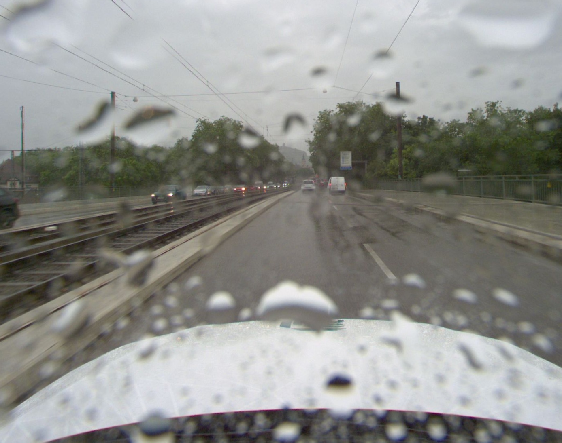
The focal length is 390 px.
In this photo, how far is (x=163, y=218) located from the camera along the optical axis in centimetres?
1343

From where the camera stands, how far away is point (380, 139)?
6305 centimetres

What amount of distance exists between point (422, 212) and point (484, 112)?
43173mm

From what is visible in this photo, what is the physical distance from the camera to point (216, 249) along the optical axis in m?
8.19

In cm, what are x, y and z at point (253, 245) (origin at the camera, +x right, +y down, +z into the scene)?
(-55, 49, 857)

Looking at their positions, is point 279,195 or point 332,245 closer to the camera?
point 332,245

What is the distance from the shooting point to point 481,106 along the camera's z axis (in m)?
50.4

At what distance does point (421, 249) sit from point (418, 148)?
5156 centimetres

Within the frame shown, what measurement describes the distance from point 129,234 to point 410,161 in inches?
1917

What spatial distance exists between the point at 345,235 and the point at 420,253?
2.56 metres

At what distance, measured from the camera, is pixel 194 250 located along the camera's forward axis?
735 cm

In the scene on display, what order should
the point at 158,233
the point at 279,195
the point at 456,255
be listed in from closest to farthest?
the point at 456,255, the point at 158,233, the point at 279,195

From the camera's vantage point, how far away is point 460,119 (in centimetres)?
5397

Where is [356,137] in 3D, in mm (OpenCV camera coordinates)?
(12751, -13963, 63778)

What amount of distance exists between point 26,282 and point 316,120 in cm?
6571

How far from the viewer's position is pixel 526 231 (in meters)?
8.54

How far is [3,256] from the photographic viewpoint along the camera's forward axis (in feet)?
24.8

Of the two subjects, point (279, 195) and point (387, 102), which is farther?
point (387, 102)

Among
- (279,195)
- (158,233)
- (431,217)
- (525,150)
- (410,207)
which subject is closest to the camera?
(158,233)

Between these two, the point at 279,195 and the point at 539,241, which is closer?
the point at 539,241

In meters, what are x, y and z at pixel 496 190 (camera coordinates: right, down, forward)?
(10.64, -1.47, 18.57)

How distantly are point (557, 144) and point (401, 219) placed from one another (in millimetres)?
51809

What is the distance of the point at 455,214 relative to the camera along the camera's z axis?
12.7 meters
